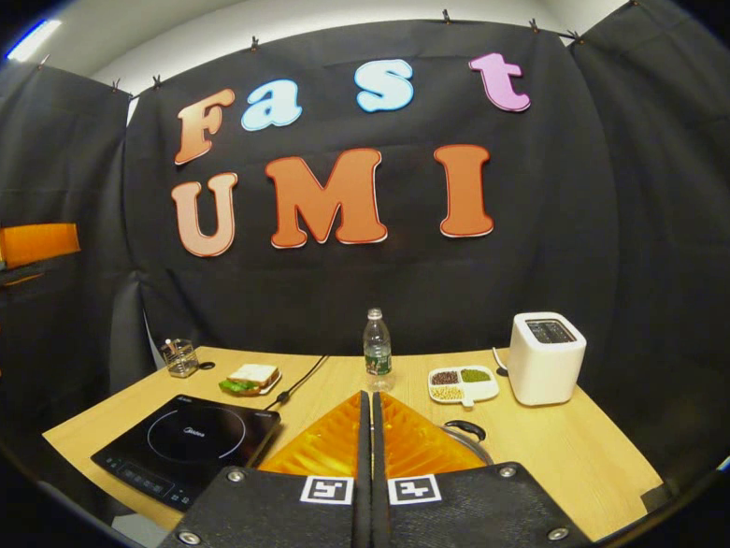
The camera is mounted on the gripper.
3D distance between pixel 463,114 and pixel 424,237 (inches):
18.1
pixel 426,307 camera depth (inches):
33.6
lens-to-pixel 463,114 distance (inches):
29.9
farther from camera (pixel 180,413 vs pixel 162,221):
pixel 162,221
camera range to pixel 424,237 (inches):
32.5
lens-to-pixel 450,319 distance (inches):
33.4
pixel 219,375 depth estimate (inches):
27.7
